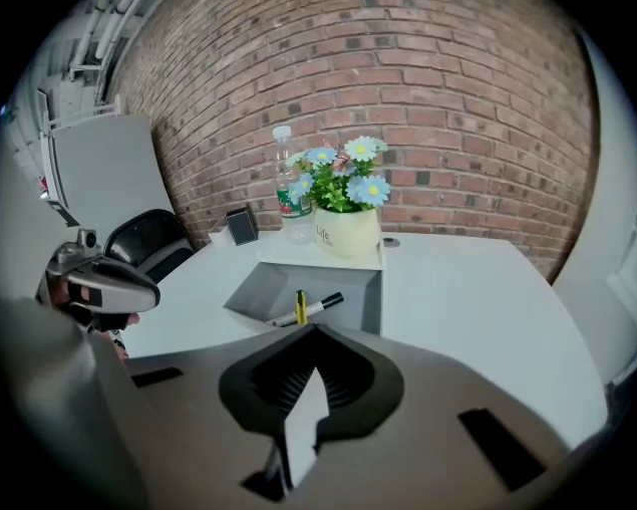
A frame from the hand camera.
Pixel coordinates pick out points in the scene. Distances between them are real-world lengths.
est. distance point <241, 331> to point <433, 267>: 0.428 metres.
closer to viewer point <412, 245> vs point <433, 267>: Point <433, 267>.
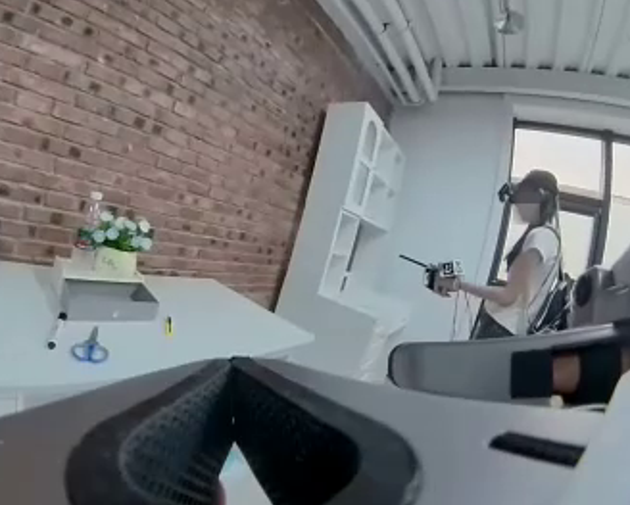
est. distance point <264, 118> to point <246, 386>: 1.490 metres.
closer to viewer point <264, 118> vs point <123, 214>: Point <123, 214>.
